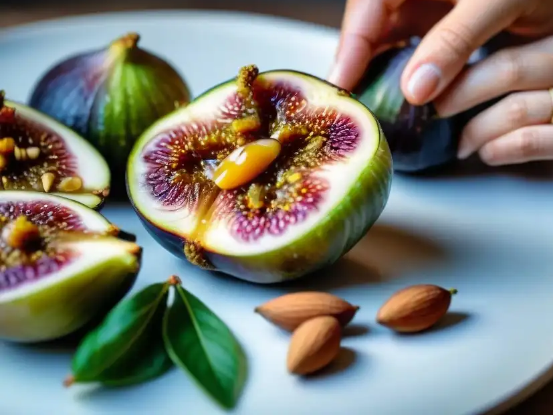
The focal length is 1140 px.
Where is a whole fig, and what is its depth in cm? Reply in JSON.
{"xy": [111, 98], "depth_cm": 32.4}
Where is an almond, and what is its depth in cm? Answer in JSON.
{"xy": [305, 309], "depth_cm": 27.0}
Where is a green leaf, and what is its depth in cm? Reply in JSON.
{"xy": [204, 348], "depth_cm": 26.0}
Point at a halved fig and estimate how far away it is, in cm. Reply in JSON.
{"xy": [262, 177], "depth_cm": 29.2}
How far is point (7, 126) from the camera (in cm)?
31.8
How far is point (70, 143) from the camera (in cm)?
32.0
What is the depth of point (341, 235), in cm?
27.6
